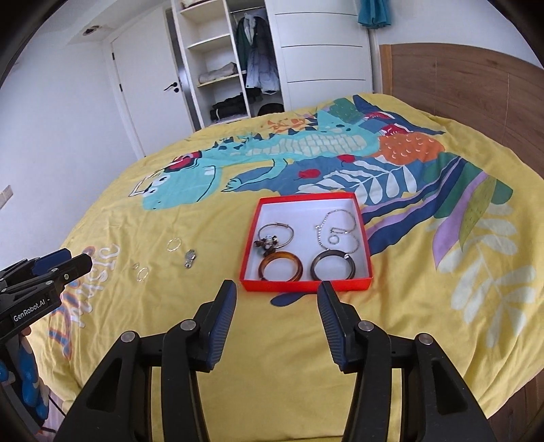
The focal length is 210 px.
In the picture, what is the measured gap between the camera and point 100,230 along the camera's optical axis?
571 millimetres

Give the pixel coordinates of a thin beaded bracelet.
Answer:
(274, 236)

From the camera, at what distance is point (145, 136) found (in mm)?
1905

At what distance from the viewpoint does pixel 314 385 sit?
0.682ft

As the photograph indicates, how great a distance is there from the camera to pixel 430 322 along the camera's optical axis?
221mm

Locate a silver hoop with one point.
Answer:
(174, 244)

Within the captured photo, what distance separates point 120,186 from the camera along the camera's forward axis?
87.7 cm

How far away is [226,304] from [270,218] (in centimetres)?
36.3

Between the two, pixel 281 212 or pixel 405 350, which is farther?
pixel 281 212

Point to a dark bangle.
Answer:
[333, 266]

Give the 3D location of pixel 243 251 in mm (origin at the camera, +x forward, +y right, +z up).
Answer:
(401, -65, -37)

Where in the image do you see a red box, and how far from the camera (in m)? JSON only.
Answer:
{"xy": [306, 284], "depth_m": 0.300}

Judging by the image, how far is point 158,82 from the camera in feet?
4.726

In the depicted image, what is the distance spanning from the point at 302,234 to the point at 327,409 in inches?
12.10

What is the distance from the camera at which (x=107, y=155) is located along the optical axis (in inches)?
61.95

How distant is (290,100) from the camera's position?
1.358 m

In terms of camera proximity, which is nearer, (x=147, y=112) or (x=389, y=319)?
(x=389, y=319)

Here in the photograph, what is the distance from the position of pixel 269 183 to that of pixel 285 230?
192 mm

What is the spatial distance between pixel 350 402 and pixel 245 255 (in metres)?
0.280

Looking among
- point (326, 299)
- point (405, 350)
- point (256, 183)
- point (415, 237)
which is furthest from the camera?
point (256, 183)

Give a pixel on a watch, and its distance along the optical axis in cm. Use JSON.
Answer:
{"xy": [189, 257], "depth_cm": 41.8}

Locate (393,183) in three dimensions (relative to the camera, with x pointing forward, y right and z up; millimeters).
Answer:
(461, 294, 123)

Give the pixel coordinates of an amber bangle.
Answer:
[281, 267]
